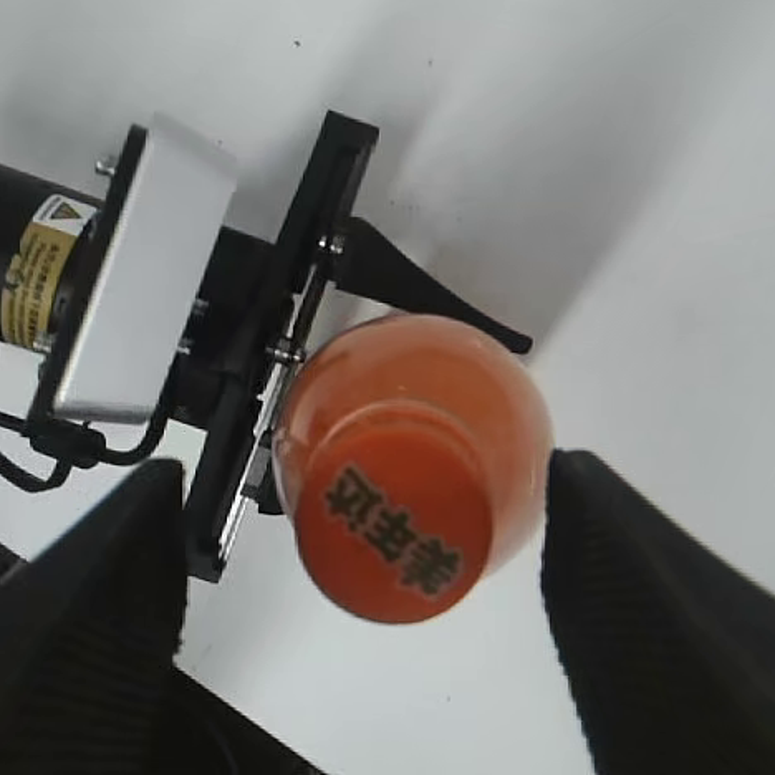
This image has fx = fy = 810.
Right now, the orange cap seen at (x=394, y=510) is 0.7 cm from the gripper tips.
